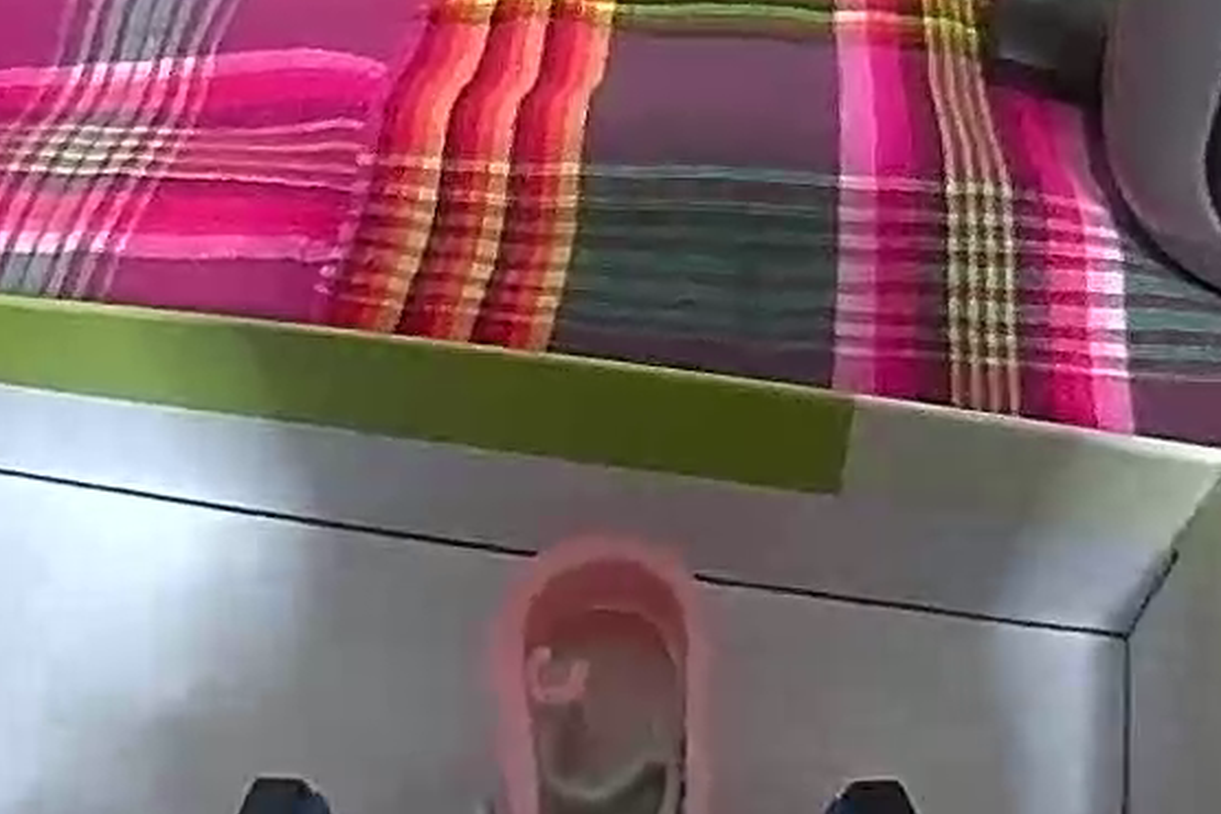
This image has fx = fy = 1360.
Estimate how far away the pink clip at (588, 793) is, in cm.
12.7
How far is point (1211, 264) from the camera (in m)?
0.160
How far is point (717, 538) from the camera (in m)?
0.141
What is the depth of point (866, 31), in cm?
20.7
